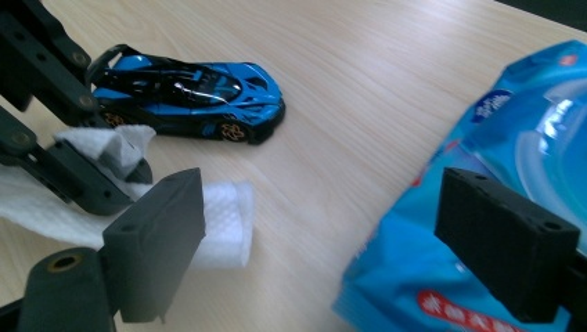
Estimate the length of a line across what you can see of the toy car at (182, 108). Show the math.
True size: about 5.5 cm
Endpoints: (179, 134), (189, 63)
Apparent size = sqrt((189 - 179)^2 + (134 - 63)^2) = 72 px
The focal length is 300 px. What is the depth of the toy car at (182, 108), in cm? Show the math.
Depth = focal length * true size / apparent size = 300 * 5.5 / 72 = 22.9 cm
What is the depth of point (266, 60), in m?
0.289
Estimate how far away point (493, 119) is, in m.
0.149
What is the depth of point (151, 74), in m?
0.221
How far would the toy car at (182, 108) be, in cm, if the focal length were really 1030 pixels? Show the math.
Depth = focal length * true size / apparent size = 1030 * 5.5 / 72 = 78.7 cm
